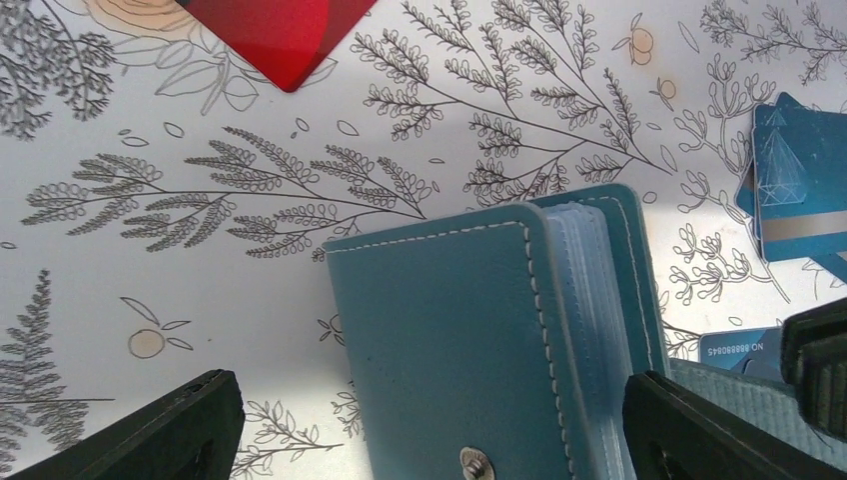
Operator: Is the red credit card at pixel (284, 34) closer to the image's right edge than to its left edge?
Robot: no
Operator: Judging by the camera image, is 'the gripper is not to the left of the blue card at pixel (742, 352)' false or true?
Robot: false
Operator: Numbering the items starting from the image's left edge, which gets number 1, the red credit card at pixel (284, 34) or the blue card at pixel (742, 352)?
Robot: the red credit card
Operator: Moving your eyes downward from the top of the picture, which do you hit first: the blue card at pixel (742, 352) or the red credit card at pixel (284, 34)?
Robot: the red credit card
